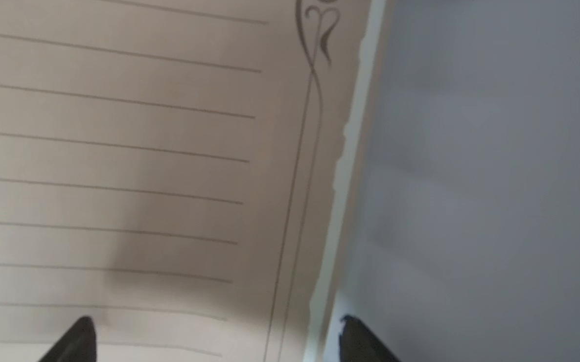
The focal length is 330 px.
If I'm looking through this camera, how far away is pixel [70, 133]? 7.7 centimeters
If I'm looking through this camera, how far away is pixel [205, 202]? 9.5 centimeters
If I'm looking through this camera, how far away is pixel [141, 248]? 9.3 centimeters
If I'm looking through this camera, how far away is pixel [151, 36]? 7.7 centimeters
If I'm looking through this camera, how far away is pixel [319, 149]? 10.1 centimeters
